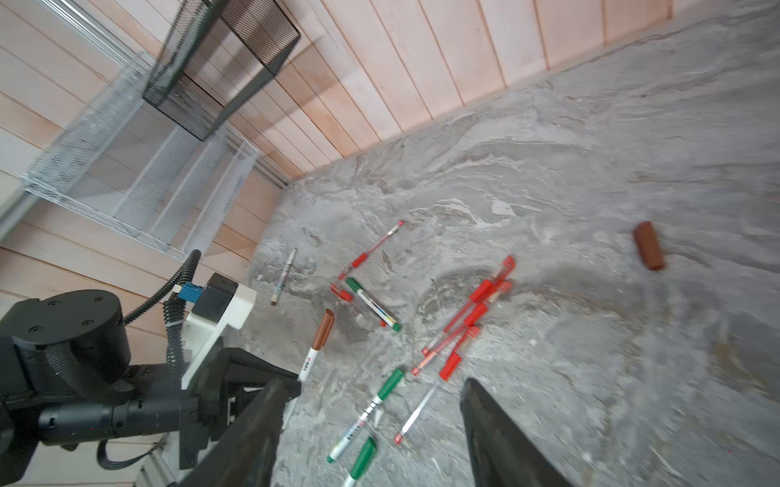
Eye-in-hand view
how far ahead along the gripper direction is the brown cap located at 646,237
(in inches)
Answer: 6.1
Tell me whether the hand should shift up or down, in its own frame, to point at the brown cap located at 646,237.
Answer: down
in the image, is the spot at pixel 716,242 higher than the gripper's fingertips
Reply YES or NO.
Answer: YES
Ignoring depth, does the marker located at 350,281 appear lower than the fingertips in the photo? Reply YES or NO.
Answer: NO
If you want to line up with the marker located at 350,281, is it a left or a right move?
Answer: left
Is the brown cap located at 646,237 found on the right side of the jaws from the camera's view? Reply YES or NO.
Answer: YES
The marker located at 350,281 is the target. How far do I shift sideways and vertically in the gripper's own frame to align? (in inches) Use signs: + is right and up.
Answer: -1.2, -7.1
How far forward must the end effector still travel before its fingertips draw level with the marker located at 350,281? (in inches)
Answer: 12.6
